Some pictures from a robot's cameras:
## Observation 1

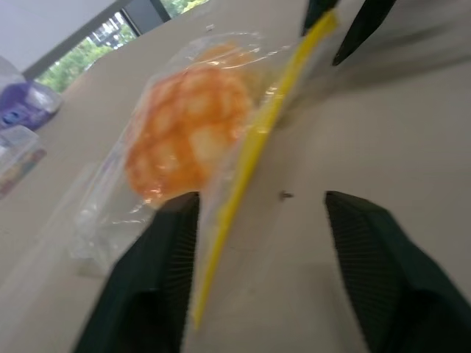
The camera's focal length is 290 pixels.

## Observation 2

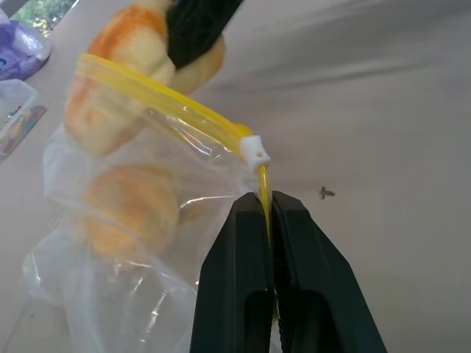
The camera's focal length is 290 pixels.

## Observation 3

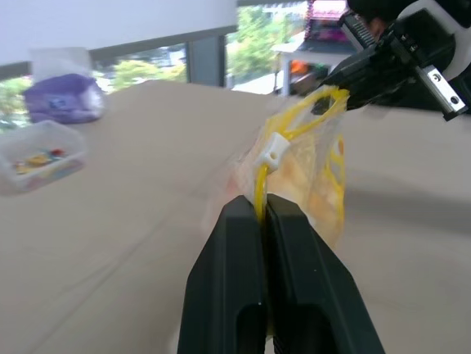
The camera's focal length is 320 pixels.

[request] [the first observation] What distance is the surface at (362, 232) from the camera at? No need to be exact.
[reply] approx. 77 millimeters
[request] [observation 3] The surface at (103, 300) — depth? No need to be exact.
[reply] approx. 244 millimeters
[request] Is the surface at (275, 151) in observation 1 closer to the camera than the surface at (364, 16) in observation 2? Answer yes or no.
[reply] yes
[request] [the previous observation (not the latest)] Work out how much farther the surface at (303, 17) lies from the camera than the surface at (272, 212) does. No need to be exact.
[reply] approx. 158 millimeters
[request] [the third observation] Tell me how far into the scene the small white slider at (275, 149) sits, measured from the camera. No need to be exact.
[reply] approx. 95 millimeters
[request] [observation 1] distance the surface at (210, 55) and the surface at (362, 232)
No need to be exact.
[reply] approx. 170 millimeters
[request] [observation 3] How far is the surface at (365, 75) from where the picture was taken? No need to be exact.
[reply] approx. 248 millimeters
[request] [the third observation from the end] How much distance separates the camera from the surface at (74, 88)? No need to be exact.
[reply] approx. 596 millimeters
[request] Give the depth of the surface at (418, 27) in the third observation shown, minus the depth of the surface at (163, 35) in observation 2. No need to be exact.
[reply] 94 millimeters
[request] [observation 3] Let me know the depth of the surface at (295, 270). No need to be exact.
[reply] approx. 63 millimeters
